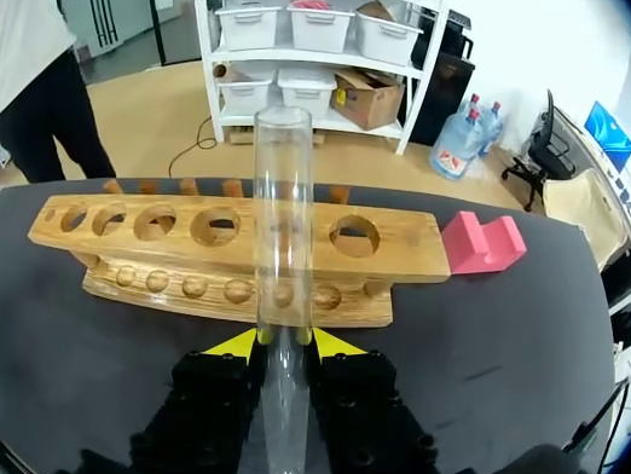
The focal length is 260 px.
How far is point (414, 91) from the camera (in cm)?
124.4
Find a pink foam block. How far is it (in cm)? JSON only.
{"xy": [476, 247], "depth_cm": 16.2}
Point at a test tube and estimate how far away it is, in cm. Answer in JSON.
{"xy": [283, 128], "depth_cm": 9.5}
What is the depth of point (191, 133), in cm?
152.6
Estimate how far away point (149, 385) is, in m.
0.133
